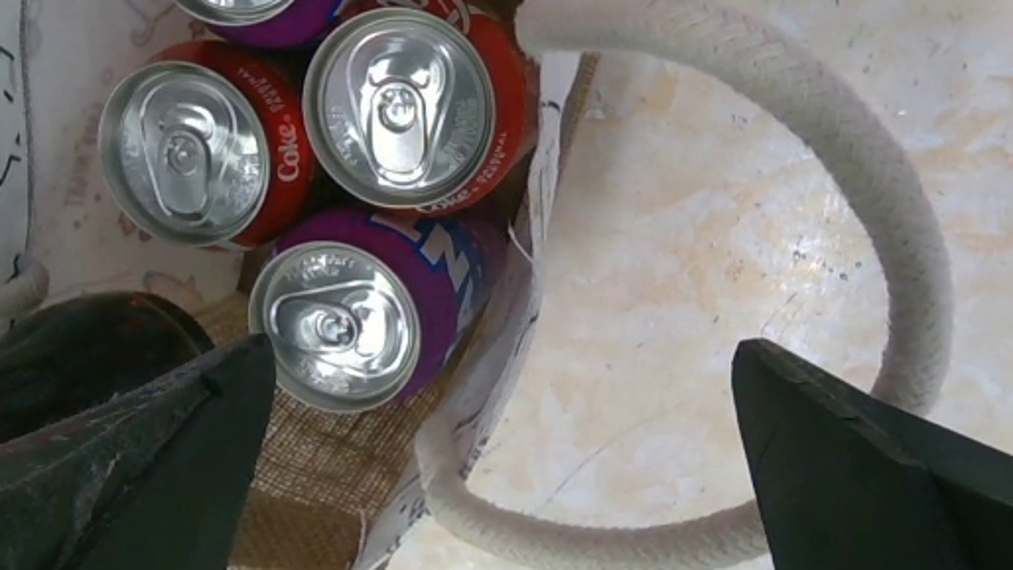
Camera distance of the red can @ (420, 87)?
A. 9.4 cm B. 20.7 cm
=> B
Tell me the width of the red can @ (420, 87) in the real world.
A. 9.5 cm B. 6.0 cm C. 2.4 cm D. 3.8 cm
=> B
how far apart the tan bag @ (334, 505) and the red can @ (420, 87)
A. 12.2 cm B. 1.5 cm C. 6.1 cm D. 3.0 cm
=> A
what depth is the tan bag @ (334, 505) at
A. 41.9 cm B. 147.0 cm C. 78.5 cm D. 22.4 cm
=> D
